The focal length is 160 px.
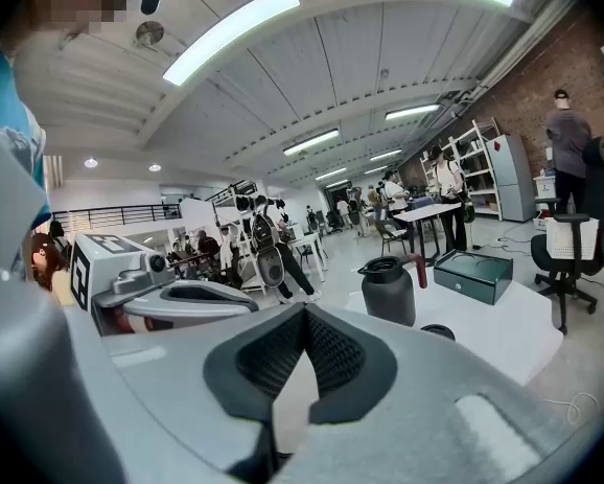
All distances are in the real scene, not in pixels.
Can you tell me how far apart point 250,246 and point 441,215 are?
2918 mm

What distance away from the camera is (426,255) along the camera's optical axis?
81.65 inches

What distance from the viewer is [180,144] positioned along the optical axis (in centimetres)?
200.3

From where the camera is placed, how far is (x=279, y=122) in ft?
7.737

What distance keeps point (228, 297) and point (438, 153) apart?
253.7 cm

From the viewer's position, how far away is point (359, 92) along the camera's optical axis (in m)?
1.872

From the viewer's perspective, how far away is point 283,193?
4.824 m

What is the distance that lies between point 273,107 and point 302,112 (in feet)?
1.860

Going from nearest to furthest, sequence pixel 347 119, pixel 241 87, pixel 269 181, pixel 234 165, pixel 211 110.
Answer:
pixel 241 87 → pixel 211 110 → pixel 347 119 → pixel 234 165 → pixel 269 181

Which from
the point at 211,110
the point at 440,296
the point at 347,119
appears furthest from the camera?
the point at 347,119

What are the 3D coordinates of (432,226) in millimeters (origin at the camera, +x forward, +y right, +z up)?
(1880, 1877, 188)

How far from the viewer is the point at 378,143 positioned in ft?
14.023

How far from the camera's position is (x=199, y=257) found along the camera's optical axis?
120.97 inches

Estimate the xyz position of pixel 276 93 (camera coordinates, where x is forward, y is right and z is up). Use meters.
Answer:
(1.640, -0.374, 2.057)

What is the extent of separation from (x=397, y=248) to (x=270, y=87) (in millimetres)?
3430

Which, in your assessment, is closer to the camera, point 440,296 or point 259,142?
point 440,296

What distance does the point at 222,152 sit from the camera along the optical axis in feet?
9.004

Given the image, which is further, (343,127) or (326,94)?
(343,127)

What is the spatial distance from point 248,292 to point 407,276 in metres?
3.095

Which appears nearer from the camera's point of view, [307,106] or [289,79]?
[289,79]

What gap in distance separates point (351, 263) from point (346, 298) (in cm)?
112.0

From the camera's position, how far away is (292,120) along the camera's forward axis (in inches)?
93.89

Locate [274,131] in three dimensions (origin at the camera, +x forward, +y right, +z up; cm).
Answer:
(257.6, -54.6, 211.3)
